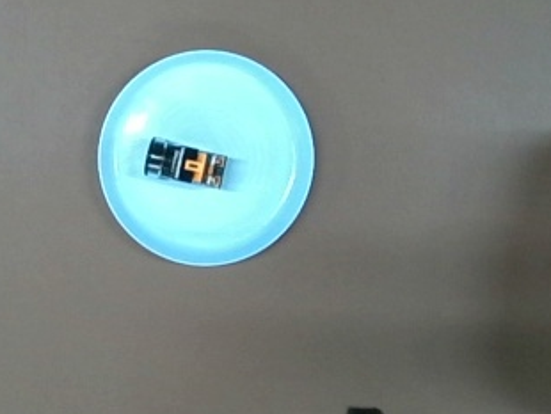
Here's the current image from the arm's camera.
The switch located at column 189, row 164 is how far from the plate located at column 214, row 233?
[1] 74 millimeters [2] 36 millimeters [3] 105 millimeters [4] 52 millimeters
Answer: [1]
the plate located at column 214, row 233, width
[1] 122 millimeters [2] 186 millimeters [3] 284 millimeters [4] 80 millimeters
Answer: [2]
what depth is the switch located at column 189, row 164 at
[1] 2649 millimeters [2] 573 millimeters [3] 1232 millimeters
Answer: [2]
